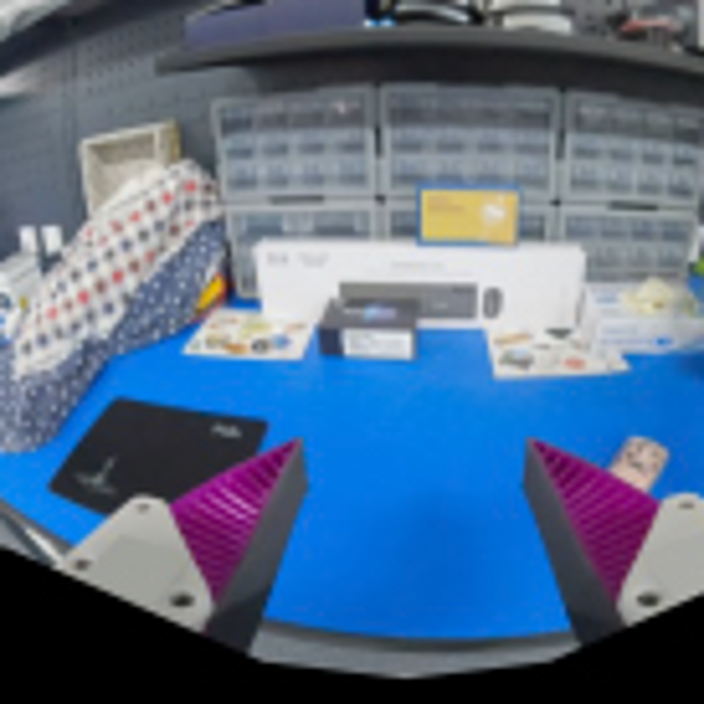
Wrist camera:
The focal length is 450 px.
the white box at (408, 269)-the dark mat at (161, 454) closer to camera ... The dark mat
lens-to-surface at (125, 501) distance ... 0.456 m
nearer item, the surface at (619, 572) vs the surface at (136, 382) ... The surface at (619, 572)
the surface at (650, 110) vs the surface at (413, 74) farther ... The surface at (413, 74)
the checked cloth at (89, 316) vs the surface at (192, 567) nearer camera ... The surface at (192, 567)
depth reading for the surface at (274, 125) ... 0.670 m
